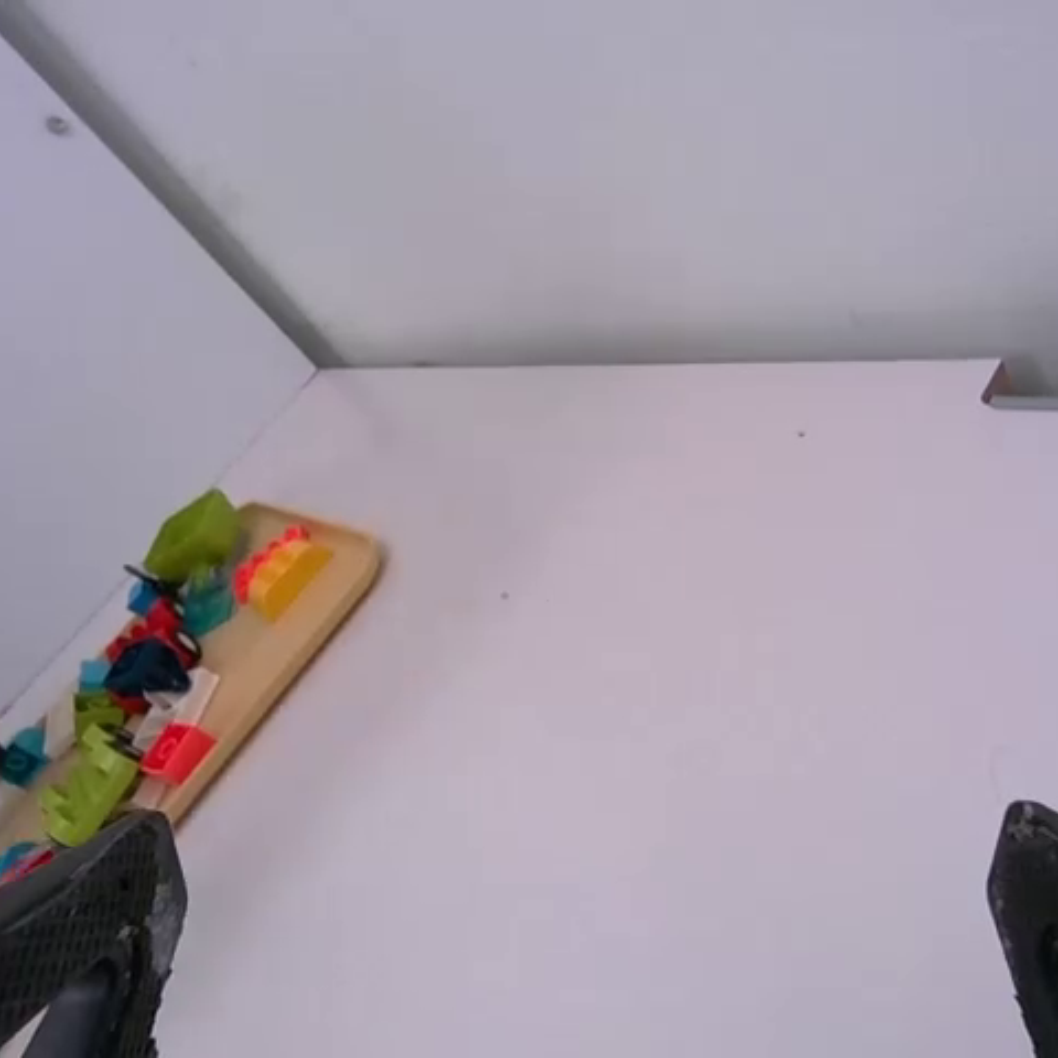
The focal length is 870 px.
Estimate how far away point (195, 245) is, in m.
0.822
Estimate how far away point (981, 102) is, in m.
0.322
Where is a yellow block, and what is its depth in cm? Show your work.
Location: (298, 560)
Endpoints: (254, 606), (314, 545)
Size in pixels = √((314 − 254)² + (606 − 545)²) = 86 px
Actual size ≈ 5.7 cm
Depth = focal length × actual size ÷ size in pixels = 870 × 5.7 ÷ 86 = 57.7 cm
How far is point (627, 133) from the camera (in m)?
0.437
